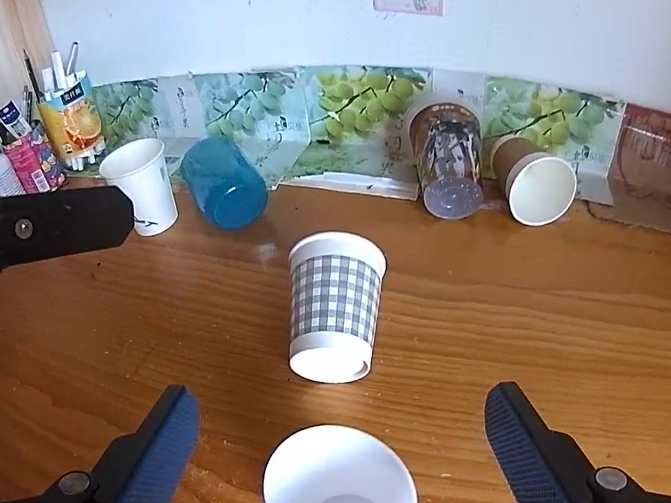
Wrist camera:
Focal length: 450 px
Q: If someone blew on the white cup at x=139, y=169 from the side facing away from the middle of the photo, which way would it drift in the image, left or right?
A: right
Q: Would the blue cup at x=227, y=189 sit on the left once the photo is rotated through 180 degrees?
A: no
Q: Assuming x increases rightward, does the white cup at x=139, y=169 have a smaller x-coordinate than the image's centre pixel?
A: yes
